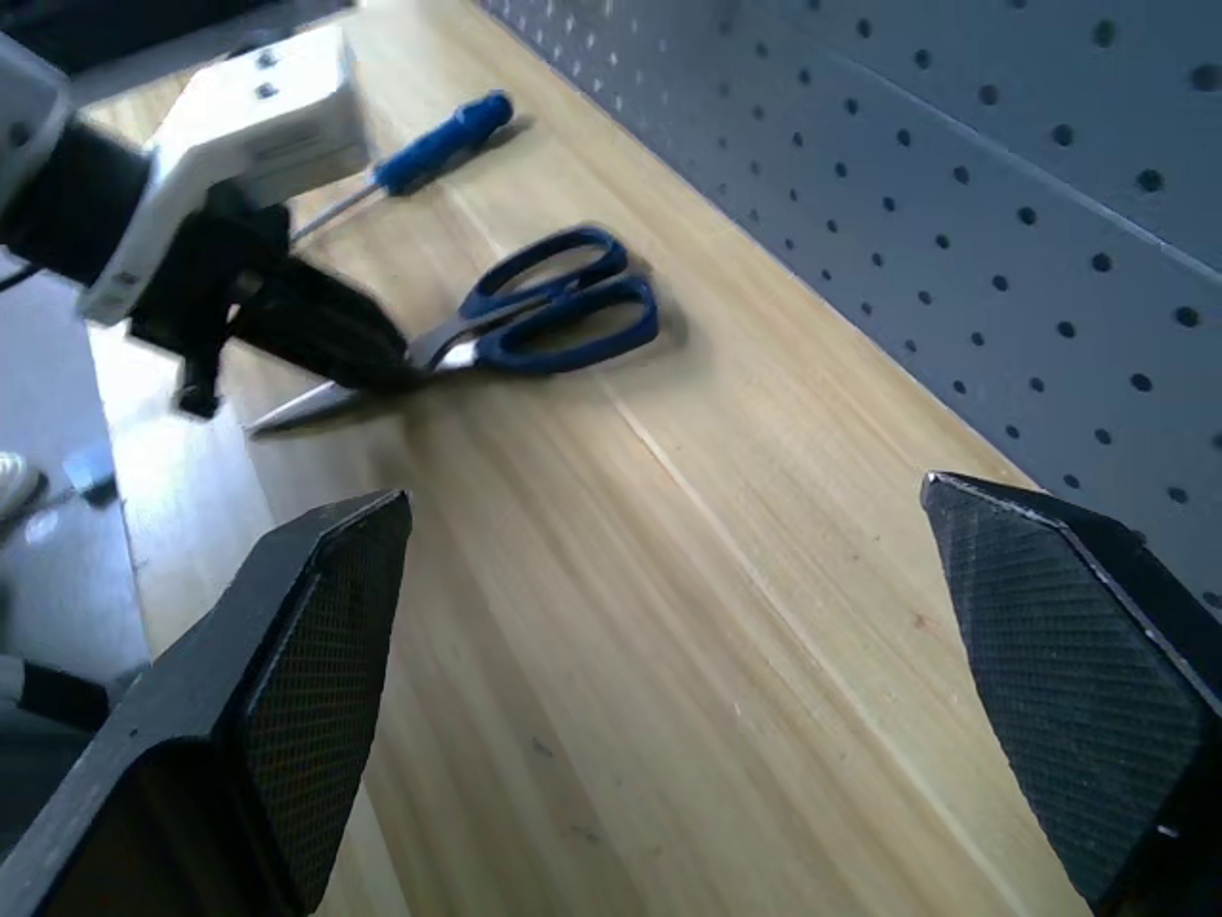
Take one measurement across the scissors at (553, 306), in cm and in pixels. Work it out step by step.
True size: about 10.7 cm
Edges: (406, 355), (641, 277)
Apparent size = sqrt((641 - 406)^2 + (355 - 277)^2) = 248 px
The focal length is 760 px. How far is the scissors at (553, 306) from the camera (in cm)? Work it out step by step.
Distance from the camera = focal length * true size / apparent size = 760 * 10.7 / 248 = 32.8 cm
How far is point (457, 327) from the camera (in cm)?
32.6
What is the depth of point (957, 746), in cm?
21.2
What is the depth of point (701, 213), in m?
0.361
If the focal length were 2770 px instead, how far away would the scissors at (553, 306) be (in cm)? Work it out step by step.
Distance from the camera = focal length * true size / apparent size = 2770 * 10.7 / 248 = 119.5 cm
